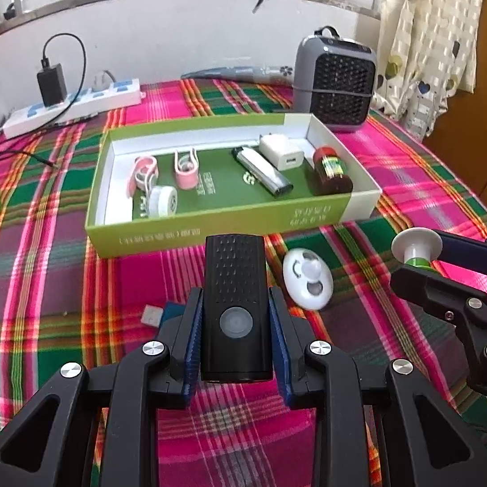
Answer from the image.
> In a horizontally flipped copy of this photo, which side of the round button at x=237, y=323 would the white power strip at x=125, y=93 be on: left or right?
Right
> Trimming the image from the top edge downward, which of the white power strip or the round button at x=237, y=323 stays visible longer?
The round button
> If a second camera were placed far out along the first camera's view direction, facing back at it, which object would it see as closer, the round button at x=237, y=323 or the white power strip?
The white power strip
> If you kept only the pixel columns with index below width / 2, would the part of the green-and-white cardboard tray at x=116, y=234 still be visible?
Yes
> If pixel size alone were used to judge real size, would that method underestimate or overestimate the white power strip relative to the round button at x=237, y=323?
Underestimate
> Which side edge, right or left, would the green-and-white cardboard tray at x=116, y=234 leave the frame through if it took the longest horizontal path out?
Right
